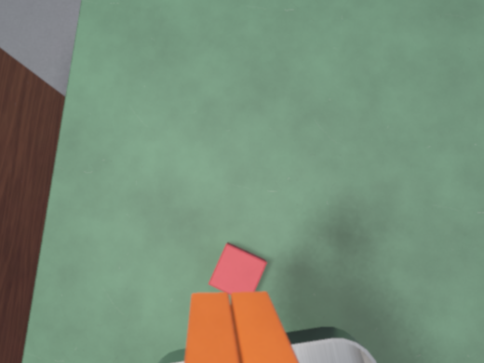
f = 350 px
Compared with the jaws, the point at x=350, y=83 is off to the right.
The gap from the gripper tips to the block is around 16.7 cm.
Measured against the claw, the point at x=329, y=316 lies right.
